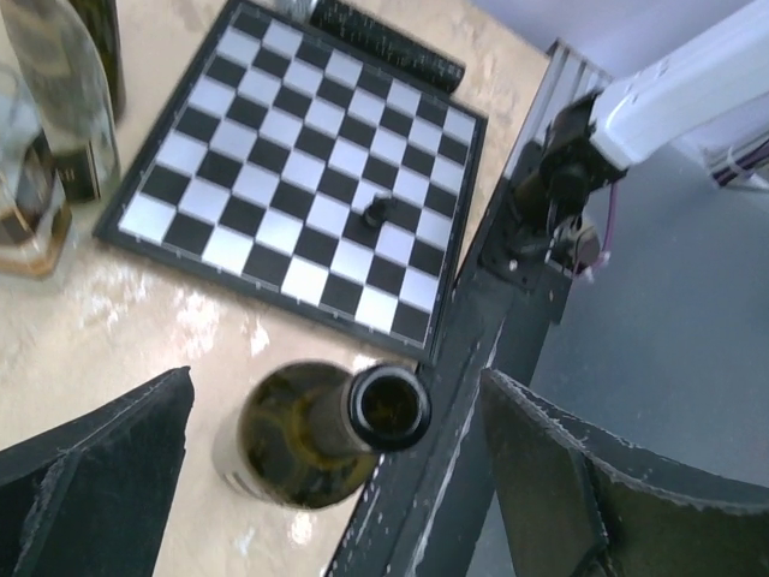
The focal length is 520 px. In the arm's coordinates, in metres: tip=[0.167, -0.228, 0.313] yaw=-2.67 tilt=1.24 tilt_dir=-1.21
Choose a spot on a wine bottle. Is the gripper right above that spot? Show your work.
Wine bottle: pixel (48, 35)
Where the gripper would land: (277, 421)
Offset right in the image: about -0.137 m
Offset up in the image: about 0.202 m
Image right, in the arm's axes = (cos(yaw), sin(yaw)) = (cos(-2.67), sin(-2.67)) = (-0.891, -0.454)
Image up, in the arm's axes = (-sin(yaw), cos(yaw)) = (0.454, -0.891)
Move = offset right * image right + offset up * image up = -0.137 * (-0.891, -0.454) + 0.202 * (0.454, -0.891) = (0.214, -0.118) m
New position = tip + move = (0.167, -0.228) + (0.214, -0.118) = (0.381, -0.346) m
Length of the move = sqrt(0.214^2 + (-0.118)^2) = 0.244 m
Lined up (within 0.02 m)? 0.244 >= 0.02, so no
